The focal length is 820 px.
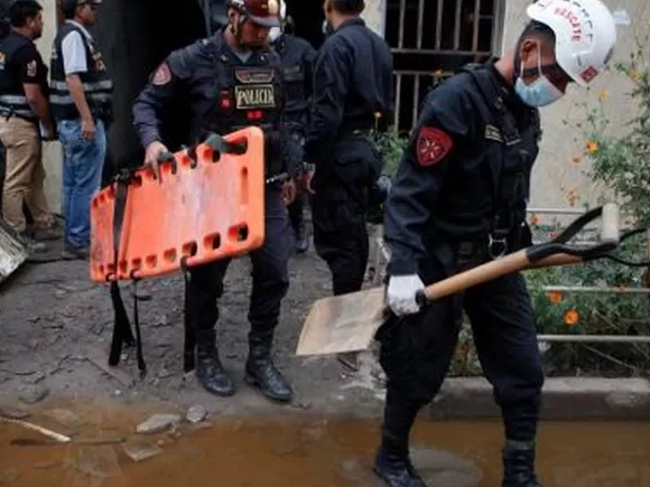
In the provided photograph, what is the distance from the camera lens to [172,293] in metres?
5.30

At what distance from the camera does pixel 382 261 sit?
5255 mm

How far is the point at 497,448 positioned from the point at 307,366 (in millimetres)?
1116

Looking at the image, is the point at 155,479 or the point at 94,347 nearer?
the point at 155,479

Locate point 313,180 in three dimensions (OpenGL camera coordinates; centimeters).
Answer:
(-6, 33, -434)

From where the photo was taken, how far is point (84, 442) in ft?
11.6

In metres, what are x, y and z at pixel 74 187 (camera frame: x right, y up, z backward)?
(-1.82, 0.41, -5.86)

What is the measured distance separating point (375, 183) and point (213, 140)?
4.29ft

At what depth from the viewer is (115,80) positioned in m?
7.98

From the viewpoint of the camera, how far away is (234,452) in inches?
139

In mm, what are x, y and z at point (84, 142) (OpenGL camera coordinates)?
(-1703, 714, -5725)

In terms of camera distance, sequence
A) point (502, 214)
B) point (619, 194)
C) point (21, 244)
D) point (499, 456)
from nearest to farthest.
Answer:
point (502, 214)
point (499, 456)
point (619, 194)
point (21, 244)

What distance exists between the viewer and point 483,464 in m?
3.57

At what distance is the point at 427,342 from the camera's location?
3.03 m

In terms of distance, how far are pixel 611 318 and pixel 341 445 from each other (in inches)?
62.5

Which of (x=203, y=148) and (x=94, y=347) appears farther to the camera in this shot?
(x=94, y=347)

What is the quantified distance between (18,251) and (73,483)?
2729mm

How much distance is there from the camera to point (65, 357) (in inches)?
170

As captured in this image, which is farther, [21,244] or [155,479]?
[21,244]

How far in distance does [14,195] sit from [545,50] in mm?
4685

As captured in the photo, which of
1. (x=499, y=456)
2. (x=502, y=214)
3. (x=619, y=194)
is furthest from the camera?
(x=619, y=194)

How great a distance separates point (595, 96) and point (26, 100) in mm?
4474

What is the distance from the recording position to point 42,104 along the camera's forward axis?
5909 mm
